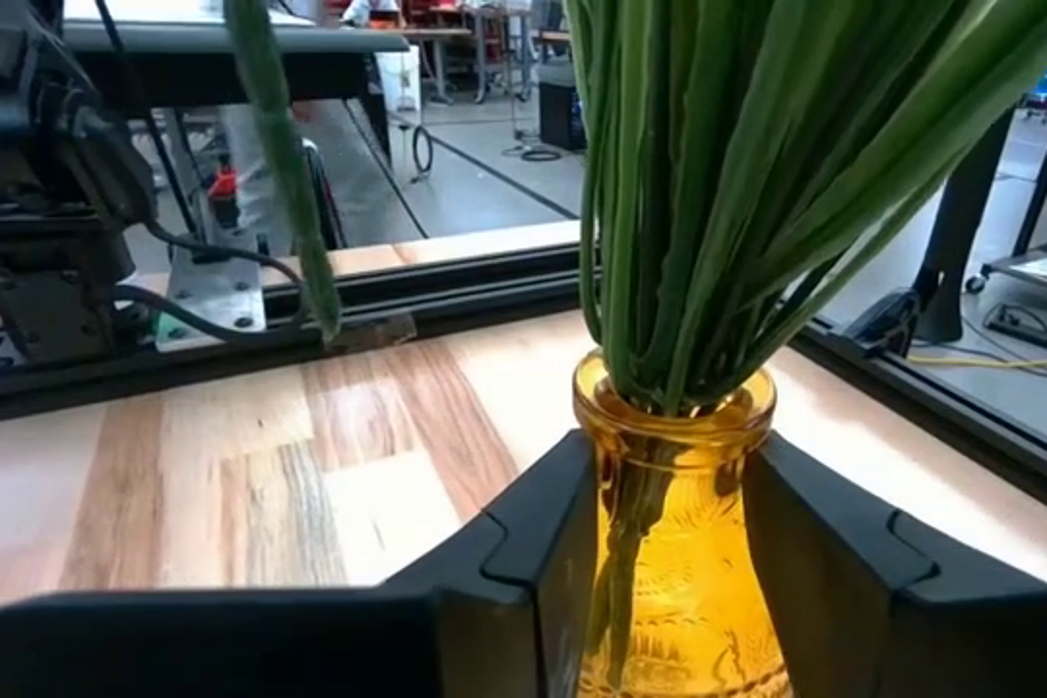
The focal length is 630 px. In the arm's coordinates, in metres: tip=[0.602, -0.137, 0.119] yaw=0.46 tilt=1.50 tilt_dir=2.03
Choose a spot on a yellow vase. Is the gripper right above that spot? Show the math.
Yellow vase: pixel (695, 648)
Spot straight below the gripper: (671, 457)
Gap right in the picture: about 0.004 m
Gap up in the picture: about -0.017 m
Picture right, in the arm's axes = (cos(yaw), sin(yaw)) = (cos(0.46), sin(0.46)) = (0.896, 0.444)
Picture up, in the arm's axes = (-sin(yaw), cos(yaw)) = (-0.444, 0.896)
Move = gap right * picture right + gap up * picture up = 0.004 * (0.896, 0.444) + (-0.017) * (-0.444, 0.896) = (0.011, -0.013) m
Target = tip + move = (0.602, -0.137) + (0.011, -0.013) = (0.613, -0.150) m
Length of the move = sqrt(0.011^2 + (-0.013)^2) = 0.017 m
Lined up (within 0.02 m)? 0.017 < 0.02, so yes
